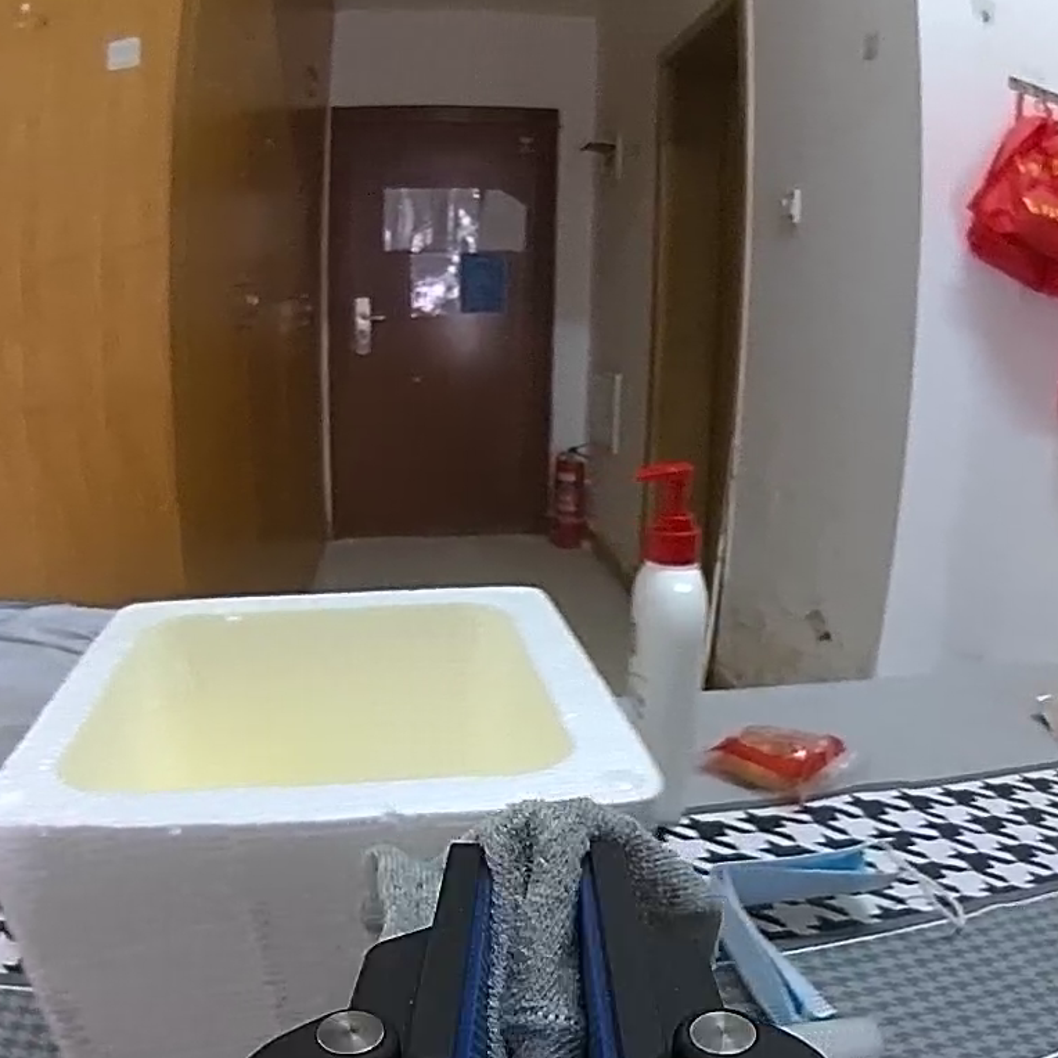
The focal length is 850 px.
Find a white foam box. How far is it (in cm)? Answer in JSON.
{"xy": [175, 835], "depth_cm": 18.3}
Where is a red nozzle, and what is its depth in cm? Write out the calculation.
Pixel: (675, 536)
Edge pixels: (665, 462), (674, 565)
Apparent span = sqrt((674 - 665)**2 + (565 - 462)**2) = 103 px
Real span ~ 5.4 cm
Distance = focal length * real span / apparent span = 850 * 5.4 / 103 = 44.6 cm
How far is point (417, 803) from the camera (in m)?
0.20
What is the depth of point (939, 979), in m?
0.34
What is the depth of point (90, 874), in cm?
18.3
